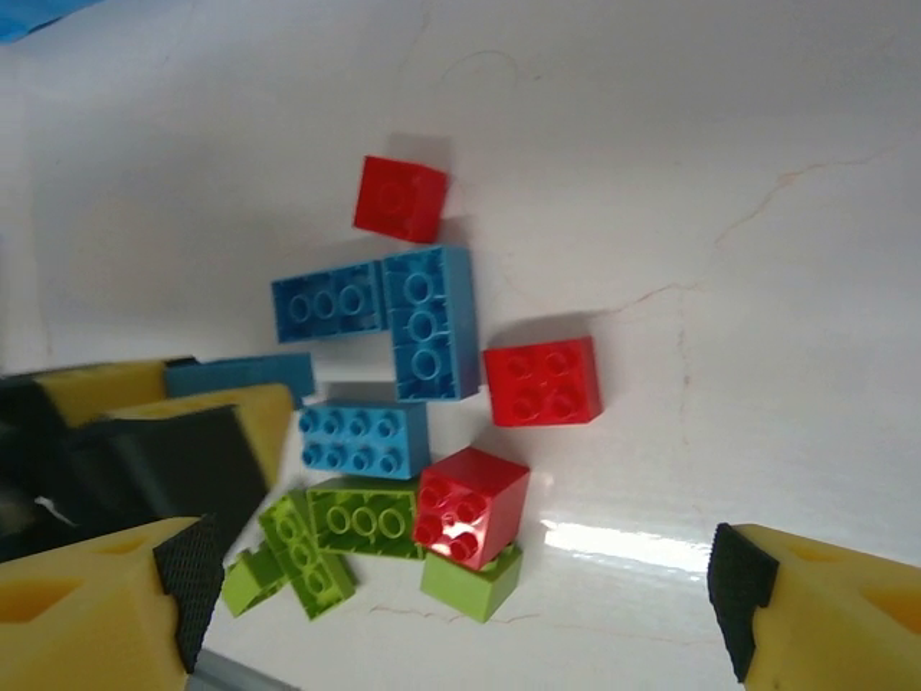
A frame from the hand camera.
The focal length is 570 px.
Reading the picture downward from its upper edge, which comes last, the small red block seen at (469,504) or the red cube seen at (400,197)?

the small red block

With y measured upward from the image's bottom edge, which of the red cube seen at (400,197) or the small red block seen at (469,504) comes first when sorting by y descending?

the red cube

